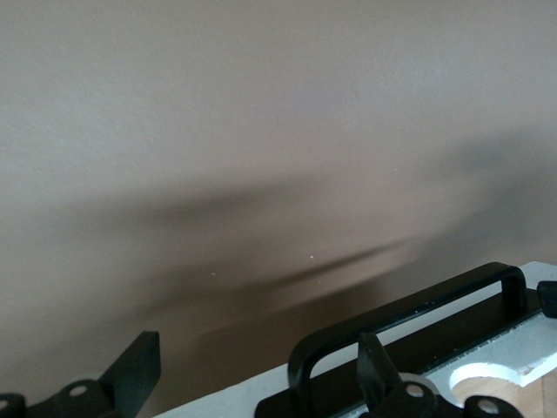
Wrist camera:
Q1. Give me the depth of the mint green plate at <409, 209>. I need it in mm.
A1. No mint green plate in view, so I can't say.

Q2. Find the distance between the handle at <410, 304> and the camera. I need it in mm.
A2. 209 millimetres

